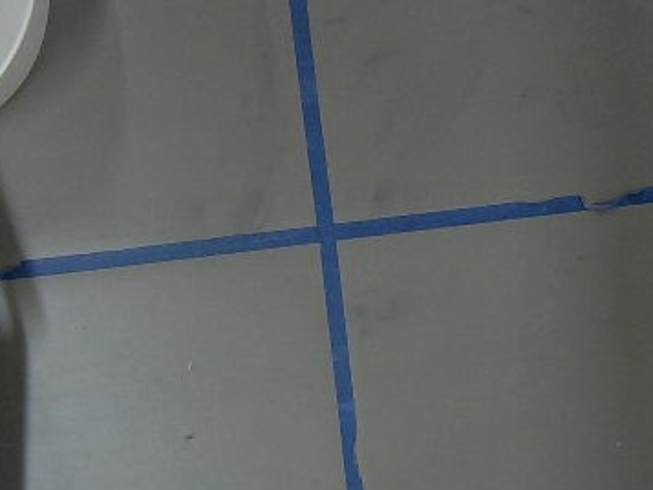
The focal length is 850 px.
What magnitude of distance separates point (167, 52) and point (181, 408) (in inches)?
8.01

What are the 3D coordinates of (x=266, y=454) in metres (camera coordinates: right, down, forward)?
(-0.035, 0.123, 0.498)

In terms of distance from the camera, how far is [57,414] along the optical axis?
0.495 m

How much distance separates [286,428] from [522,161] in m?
0.208

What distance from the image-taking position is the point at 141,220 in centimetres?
48.9

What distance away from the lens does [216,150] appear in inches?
19.17

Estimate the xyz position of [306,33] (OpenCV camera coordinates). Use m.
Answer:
(-0.011, -0.119, 0.484)

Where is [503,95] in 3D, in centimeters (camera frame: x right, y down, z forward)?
(10.2, -8.6, 48.8)

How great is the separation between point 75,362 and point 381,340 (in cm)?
17.6

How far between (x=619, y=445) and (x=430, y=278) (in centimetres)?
15.4

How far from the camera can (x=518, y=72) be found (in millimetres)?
487

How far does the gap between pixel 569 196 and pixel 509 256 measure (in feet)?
0.164

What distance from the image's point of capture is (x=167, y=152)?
486 millimetres

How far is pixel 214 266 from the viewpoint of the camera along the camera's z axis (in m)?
0.491

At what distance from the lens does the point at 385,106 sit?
48.7 centimetres

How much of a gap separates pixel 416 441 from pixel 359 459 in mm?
35

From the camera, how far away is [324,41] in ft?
1.589

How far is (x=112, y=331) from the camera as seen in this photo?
49.2cm
